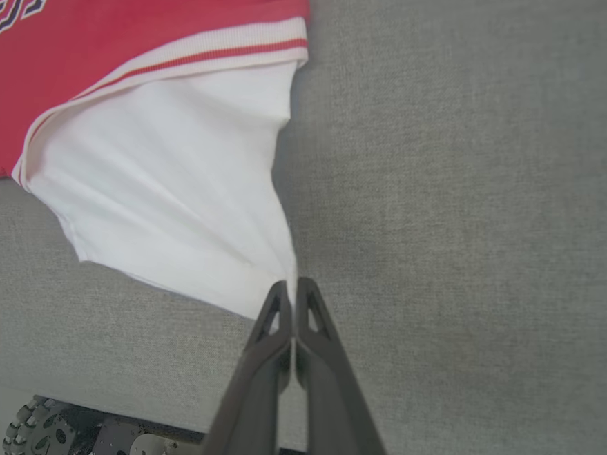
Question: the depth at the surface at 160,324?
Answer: 155 mm or so.

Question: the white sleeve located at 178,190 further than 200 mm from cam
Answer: no

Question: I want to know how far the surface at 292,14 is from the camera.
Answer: 130 mm from the camera.

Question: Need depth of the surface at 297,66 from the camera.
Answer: About 132 mm.

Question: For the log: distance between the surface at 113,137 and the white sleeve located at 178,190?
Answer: Straight line: 38 mm.

